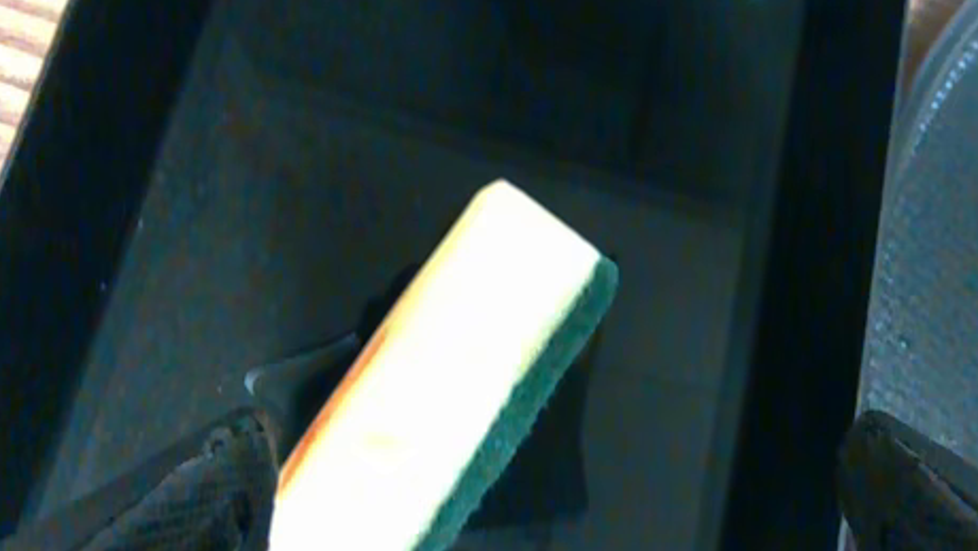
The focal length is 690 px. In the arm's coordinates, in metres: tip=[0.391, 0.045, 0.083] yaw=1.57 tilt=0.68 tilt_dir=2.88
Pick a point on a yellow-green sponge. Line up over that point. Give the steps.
Yellow-green sponge: at (449, 394)
Where the gripper would land: (513, 416)
Gap right in the image ≈ -0.013 m
Gap up in the image ≈ 0.004 m
Image right, in the arm's axes = (cos(yaw), sin(yaw)) = (cos(1.57), sin(1.57)) = (0.001, 1.000)
Image up, in the arm's axes = (-sin(yaw), cos(yaw)) = (-1.000, 0.001)
Move = gap right × image right + gap up × image up = -0.013 × (0.001, 1.000) + 0.004 × (-1.000, 0.001) = (-0.004, -0.013) m
New position = tip + move = (0.391, 0.045) + (-0.004, -0.013) = (0.387, 0.032) m
Distance to move = √((-0.004)² + (-0.013)²) = 0.014 m
Lined up already (within 0.02 m)? 0.014 < 0.02, so yes
